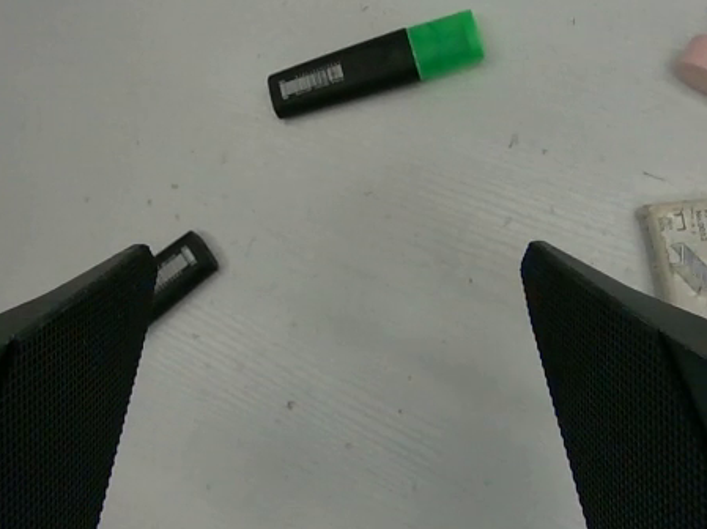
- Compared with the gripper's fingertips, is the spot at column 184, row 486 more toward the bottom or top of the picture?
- bottom
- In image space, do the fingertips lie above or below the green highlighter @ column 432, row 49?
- below
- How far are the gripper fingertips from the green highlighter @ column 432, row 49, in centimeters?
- about 16.5 cm
